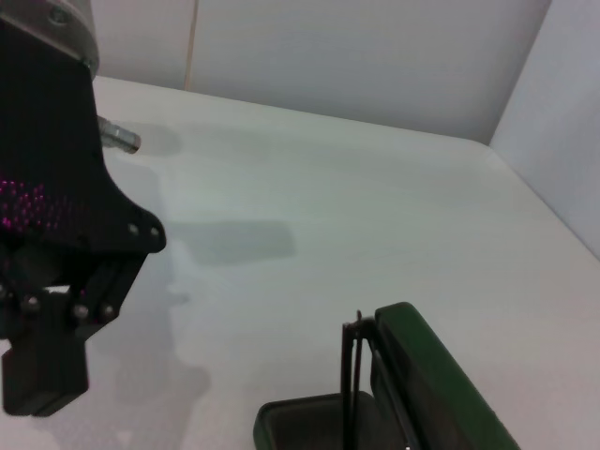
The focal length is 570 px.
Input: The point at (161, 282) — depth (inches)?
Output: I'd estimate 17.5 inches.
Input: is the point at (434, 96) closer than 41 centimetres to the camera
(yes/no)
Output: no
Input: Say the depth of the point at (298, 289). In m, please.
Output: Close to 0.480 metres.
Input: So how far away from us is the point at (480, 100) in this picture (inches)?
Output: Depth: 35.4 inches.
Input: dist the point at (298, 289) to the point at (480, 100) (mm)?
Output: About 564 millimetres.
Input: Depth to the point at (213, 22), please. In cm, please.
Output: Somewhere near 74.3 centimetres.
